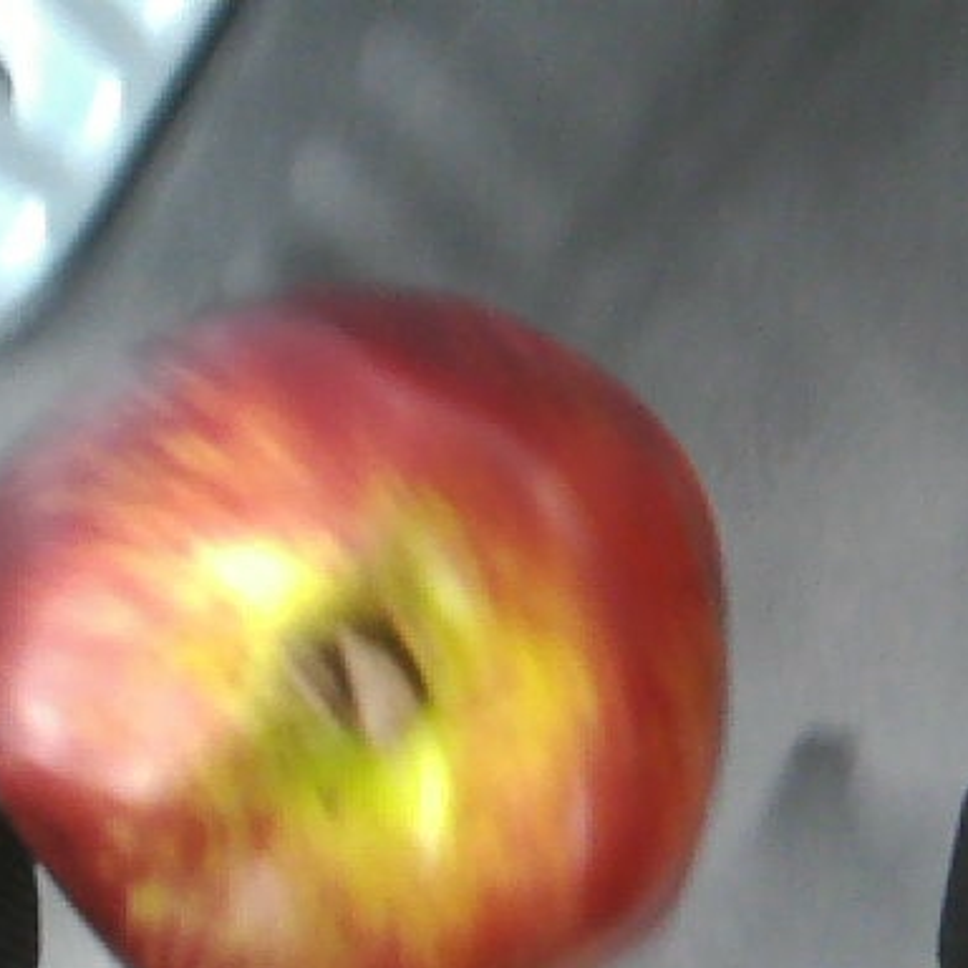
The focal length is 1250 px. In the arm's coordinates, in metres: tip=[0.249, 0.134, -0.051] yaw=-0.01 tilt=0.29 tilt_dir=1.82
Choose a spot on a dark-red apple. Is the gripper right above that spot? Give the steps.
Dark-red apple: at (346, 666)
Where the gripper would land: (489, 881)
Gap right in the image ≈ -0.010 m
Gap up in the image ≈ 0.024 m
Image right, in the arm's axes = (cos(yaw), sin(yaw)) = (cos(-0.01), sin(-0.01)) = (1.000, -0.010)
Image up, in the arm's axes = (-sin(yaw), cos(yaw)) = (0.010, 1.000)
Move = gap right · image right + gap up · image up = -0.010 · (1.000, -0.010) + 0.024 · (0.010, 1.000) = (-0.010, 0.024) m
Goal = tip + move = (0.249, 0.134) + (-0.010, 0.024) = (0.239, 0.158) m
Distance to move = √((-0.010)² + 0.024²) = 0.026 m
Lined up (within 0.02 m)? 0.026 ≥ 0.02, so no
